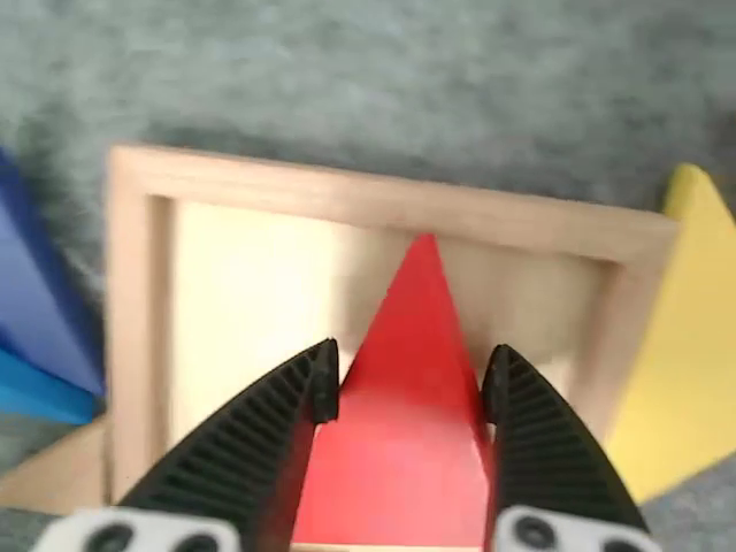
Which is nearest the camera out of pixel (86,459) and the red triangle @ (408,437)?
That's the red triangle @ (408,437).
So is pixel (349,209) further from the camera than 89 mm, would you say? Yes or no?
Yes.
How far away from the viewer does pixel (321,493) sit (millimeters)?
I'd say 136 mm.
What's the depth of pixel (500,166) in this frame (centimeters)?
It's 11.9 cm away.
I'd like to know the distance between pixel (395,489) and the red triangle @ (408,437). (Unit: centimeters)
Somewhere around 1.7 cm.
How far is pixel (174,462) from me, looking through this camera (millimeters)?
I'd say 86 mm.
